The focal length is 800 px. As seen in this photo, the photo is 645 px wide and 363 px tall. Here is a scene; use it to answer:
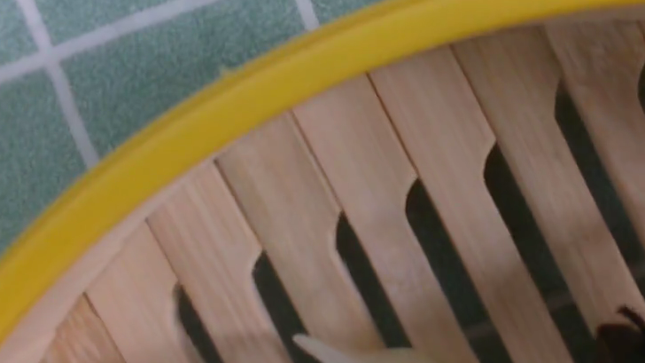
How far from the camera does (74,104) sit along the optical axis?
0.160 metres

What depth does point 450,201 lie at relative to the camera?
129 millimetres

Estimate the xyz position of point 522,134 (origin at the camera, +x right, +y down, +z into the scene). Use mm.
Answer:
(32, -8, 127)

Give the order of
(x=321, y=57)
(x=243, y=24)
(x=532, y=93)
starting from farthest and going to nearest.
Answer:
(x=243, y=24) > (x=532, y=93) > (x=321, y=57)

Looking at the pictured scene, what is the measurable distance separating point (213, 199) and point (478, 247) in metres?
0.044

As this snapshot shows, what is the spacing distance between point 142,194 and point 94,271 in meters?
0.036

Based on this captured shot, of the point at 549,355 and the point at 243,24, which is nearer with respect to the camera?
the point at 549,355

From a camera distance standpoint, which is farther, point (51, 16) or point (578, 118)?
point (51, 16)

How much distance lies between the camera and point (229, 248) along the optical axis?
5.23 inches

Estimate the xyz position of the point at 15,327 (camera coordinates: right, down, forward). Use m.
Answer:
(-0.037, 0.018, 0.103)

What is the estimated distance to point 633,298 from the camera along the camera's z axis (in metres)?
0.127

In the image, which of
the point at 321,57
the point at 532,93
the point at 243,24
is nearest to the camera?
the point at 321,57

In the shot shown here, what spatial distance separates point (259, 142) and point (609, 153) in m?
0.057

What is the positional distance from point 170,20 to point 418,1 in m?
0.076

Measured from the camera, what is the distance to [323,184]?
130mm

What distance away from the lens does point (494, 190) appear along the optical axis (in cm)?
13.4

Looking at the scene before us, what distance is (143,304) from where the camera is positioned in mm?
133

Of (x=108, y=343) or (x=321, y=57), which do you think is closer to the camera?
(x=321, y=57)

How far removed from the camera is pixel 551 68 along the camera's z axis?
0.412 ft

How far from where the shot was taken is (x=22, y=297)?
0.332 ft

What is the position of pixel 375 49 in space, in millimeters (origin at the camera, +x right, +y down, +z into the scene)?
(6, -15, 93)

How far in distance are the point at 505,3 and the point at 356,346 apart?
6.5cm
